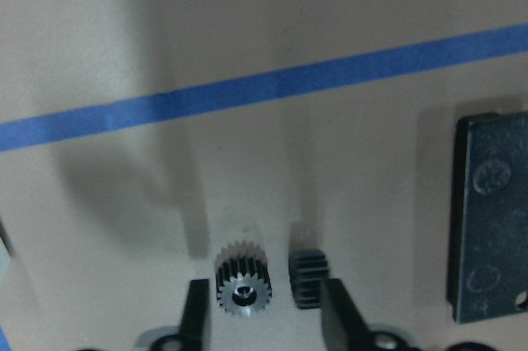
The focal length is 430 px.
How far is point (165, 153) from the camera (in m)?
0.154
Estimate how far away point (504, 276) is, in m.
0.172
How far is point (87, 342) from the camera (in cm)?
18.0
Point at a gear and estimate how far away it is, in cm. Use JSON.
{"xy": [244, 291], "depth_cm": 16.8}
